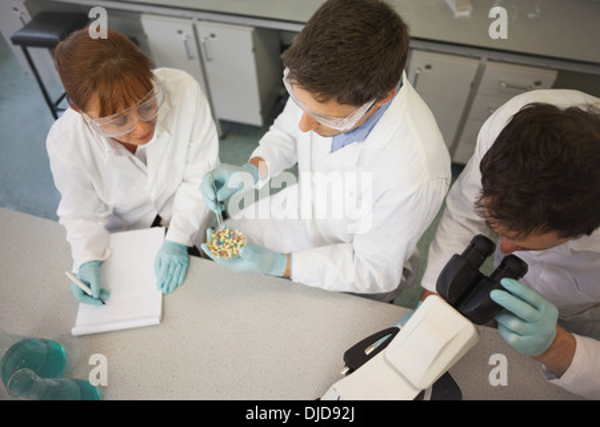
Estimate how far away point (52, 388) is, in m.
0.874
